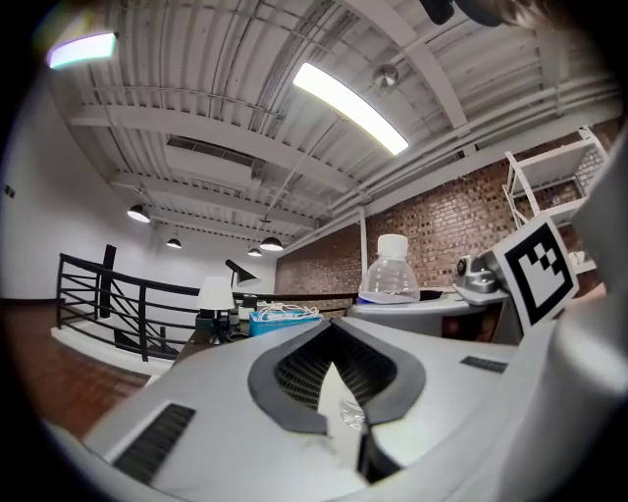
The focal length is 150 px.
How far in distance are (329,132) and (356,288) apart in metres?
2.398

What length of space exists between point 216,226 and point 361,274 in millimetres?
4278

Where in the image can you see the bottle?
(392, 276)

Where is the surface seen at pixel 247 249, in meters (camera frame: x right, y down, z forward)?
(-2.577, 0.048, 4.856)

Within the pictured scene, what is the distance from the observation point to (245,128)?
1.452 metres

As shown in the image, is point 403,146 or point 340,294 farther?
point 340,294

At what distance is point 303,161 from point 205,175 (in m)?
1.519

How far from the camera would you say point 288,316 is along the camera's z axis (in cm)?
84.6

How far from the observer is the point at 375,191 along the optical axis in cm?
212.9

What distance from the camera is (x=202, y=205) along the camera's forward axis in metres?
3.111

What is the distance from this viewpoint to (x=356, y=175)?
2333 millimetres

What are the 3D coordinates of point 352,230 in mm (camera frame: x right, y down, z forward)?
(606, -336, 2825)

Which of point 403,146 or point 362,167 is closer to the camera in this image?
point 403,146

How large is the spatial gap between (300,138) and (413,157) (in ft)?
4.730

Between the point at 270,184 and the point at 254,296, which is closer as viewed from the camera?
the point at 254,296

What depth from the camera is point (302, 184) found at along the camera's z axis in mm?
2595

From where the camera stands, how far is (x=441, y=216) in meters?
1.542

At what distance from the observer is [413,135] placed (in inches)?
56.68
